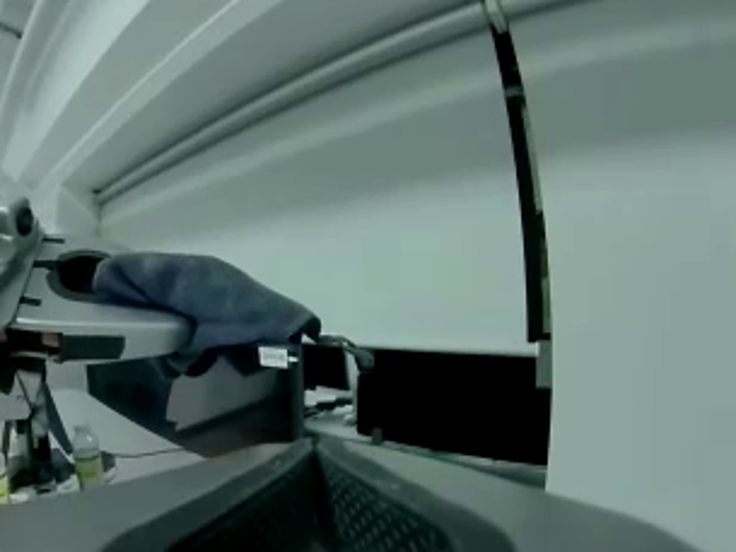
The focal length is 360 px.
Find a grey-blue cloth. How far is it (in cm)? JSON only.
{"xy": [230, 307], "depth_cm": 21.1}
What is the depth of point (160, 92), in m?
0.856
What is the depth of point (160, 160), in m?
1.172
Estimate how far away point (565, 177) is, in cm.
46.1
